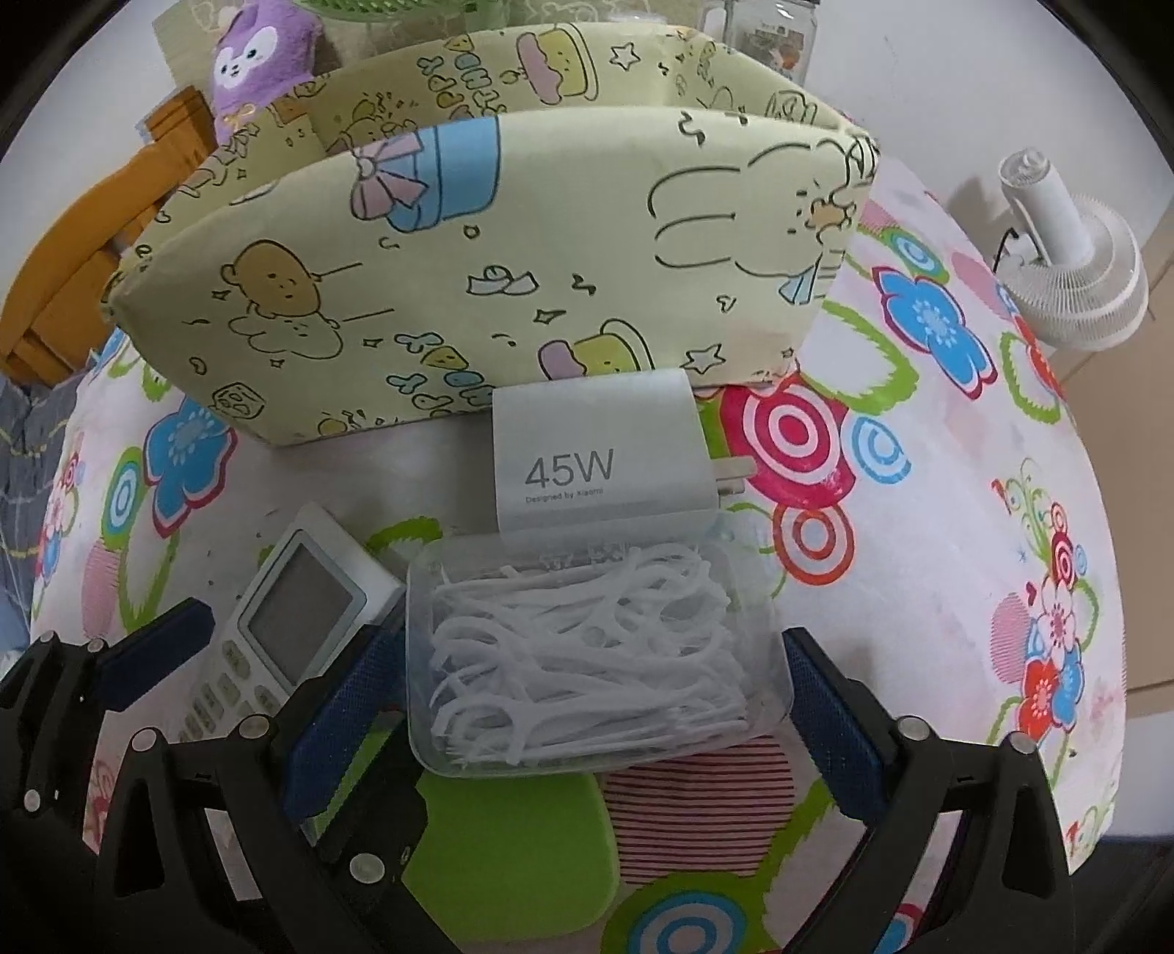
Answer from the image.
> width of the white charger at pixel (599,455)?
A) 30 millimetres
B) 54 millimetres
B
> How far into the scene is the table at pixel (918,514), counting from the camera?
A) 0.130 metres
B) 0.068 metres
A
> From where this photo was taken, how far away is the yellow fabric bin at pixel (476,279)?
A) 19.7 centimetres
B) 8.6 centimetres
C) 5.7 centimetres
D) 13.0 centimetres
B
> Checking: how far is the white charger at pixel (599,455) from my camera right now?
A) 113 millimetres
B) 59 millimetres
A
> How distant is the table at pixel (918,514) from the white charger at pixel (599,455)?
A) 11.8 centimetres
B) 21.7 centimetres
A
